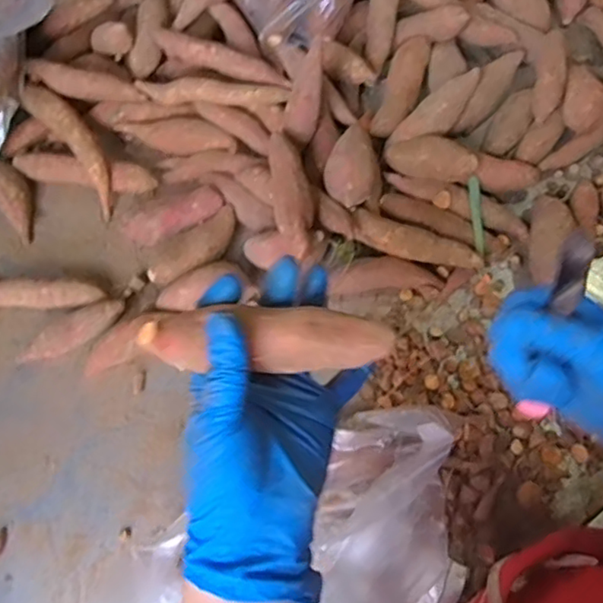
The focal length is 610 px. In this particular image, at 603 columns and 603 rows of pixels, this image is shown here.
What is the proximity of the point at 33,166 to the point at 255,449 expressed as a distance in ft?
1.590

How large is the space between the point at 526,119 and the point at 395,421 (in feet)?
1.117

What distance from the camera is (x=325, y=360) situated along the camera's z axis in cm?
31.2

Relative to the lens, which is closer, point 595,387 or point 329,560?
point 595,387

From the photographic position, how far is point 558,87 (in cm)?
57.8

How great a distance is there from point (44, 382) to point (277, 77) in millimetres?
375

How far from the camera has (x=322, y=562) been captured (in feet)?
1.538

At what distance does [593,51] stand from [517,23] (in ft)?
0.306

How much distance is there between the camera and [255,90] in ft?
2.018

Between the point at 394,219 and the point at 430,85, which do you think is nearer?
the point at 394,219

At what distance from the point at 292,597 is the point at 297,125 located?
41.8 centimetres

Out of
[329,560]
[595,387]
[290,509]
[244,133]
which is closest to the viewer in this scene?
[290,509]

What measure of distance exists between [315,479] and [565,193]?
0.435 meters

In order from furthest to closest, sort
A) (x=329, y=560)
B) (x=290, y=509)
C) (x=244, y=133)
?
(x=244, y=133), (x=329, y=560), (x=290, y=509)

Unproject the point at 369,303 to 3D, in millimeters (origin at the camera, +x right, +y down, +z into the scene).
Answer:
(67, 2, 580)

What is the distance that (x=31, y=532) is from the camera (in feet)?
1.784

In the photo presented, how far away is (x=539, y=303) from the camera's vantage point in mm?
328

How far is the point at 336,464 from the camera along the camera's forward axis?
0.485 meters

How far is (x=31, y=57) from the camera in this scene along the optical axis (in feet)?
2.105

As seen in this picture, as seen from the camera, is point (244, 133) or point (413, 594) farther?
point (244, 133)

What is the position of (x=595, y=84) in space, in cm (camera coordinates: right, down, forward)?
(29.3, -21.5, 56.6)

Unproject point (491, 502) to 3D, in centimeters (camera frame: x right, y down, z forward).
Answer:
(15.5, 16.2, 49.3)

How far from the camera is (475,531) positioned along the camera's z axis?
49.6 cm
